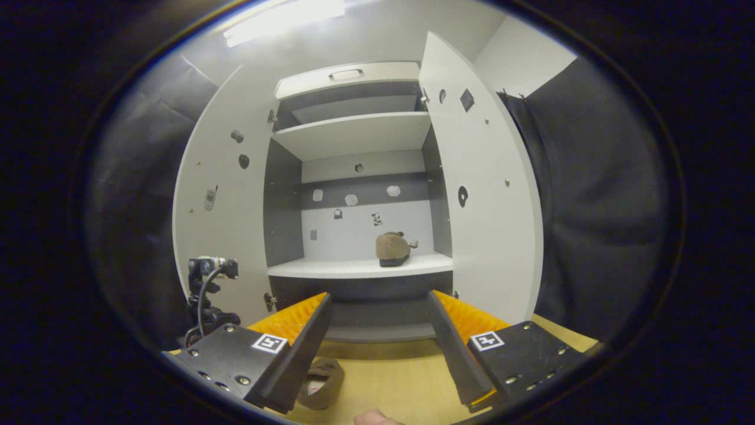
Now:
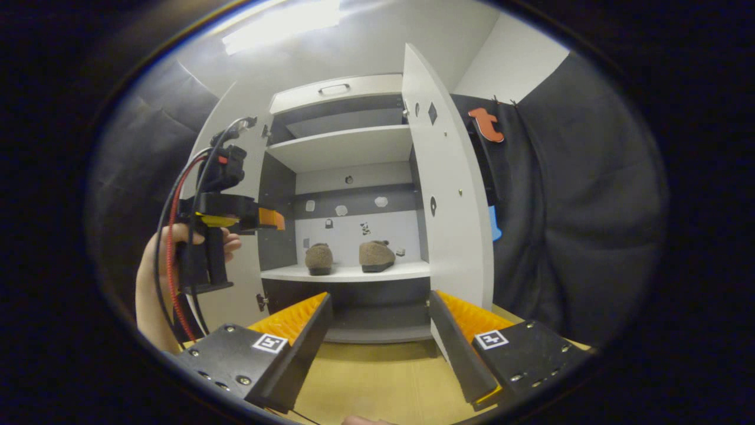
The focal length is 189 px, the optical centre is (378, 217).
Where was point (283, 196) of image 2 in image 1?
[289, 185]
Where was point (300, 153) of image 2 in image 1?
[308, 139]
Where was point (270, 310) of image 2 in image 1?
[277, 310]
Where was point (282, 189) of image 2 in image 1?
[287, 177]
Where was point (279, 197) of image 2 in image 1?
[284, 186]
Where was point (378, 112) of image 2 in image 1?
[392, 98]
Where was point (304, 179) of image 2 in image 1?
[311, 167]
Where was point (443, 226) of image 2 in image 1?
[477, 218]
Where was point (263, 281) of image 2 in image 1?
[270, 278]
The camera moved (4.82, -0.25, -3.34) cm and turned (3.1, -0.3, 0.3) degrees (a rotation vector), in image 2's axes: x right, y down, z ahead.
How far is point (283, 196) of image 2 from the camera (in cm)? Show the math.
Match in image 1: (289, 185)
Lens distortion: too large to triangulate
Estimated depth ≈ 65.0 cm
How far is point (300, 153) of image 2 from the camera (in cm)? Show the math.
Match in image 1: (308, 139)
Lens distortion: too large to triangulate
Estimated depth ≈ 59.5 cm
